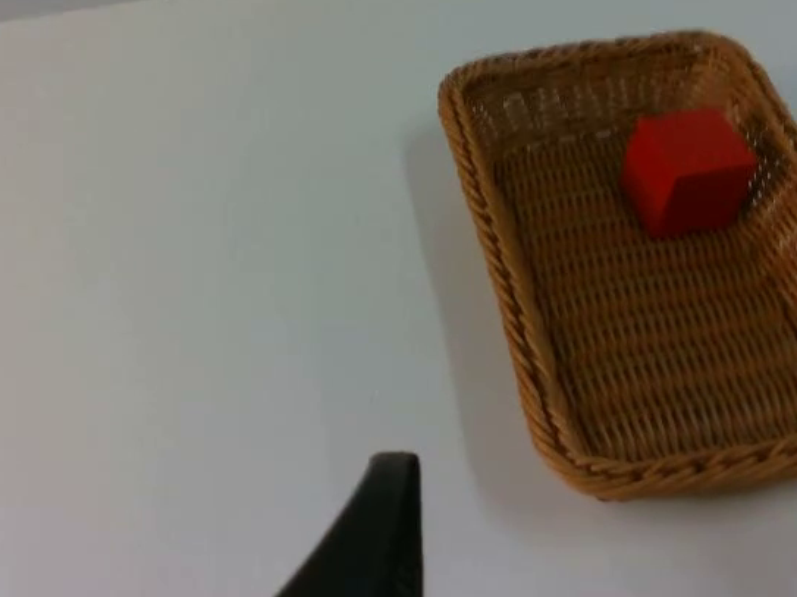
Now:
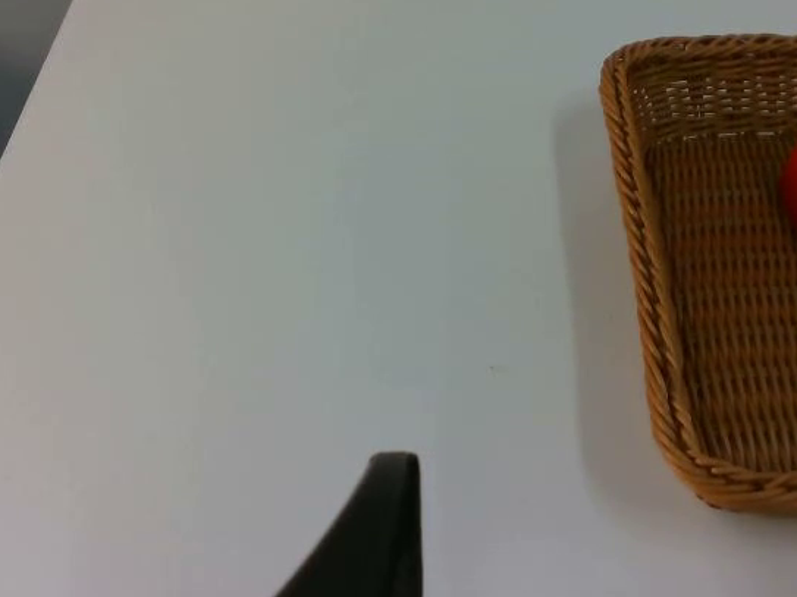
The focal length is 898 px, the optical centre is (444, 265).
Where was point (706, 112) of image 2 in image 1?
[544, 120]
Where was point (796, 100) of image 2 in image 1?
[625, 99]
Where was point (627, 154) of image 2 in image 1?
[473, 172]
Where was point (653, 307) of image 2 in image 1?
[517, 318]
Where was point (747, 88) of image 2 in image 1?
[579, 94]
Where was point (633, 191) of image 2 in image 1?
[483, 207]
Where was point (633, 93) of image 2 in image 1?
[472, 111]
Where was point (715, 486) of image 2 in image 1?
[597, 483]
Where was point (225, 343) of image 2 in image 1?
[90, 423]
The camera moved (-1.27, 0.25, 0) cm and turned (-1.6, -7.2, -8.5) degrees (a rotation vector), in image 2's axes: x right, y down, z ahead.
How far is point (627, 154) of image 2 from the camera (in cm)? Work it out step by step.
Match in image 1: (473, 172)
Lens distortion: small
With the camera's turn undone = (473, 172) rotated by (1.6, 7.2, 8.5) degrees = (603, 159)
Disparity in x = 603 - 627 = -24 px
Pixels from centre = 603 - 444 = 159 px
Depth = (focal length × move right - pixels from centre × move ahead) / disparity = (898 × (-1.27) - 159 × 0) / (-24) = (-1140.46 - 0) / (-24) = -1140.46 / (-24) = 47.5 cm
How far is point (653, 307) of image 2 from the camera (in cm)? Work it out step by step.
Match in image 1: (517, 318)
Lens distortion: small
With the camera's turn undone = (517, 318) rotated by (1.6, 7.2, 8.5) degrees = (625, 312)
Disparity in x = 625 - 653 = -28 px
Pixels from centre = 625 - 444 = 181 px
Depth = (focal length × move right - pixels from centre × move ahead) / disparity = (898 × (-1.27) - 181 × 0) / (-28) = (-1140.46 - 0) / (-28) = -1140.46 / (-28) = 40.7 cm
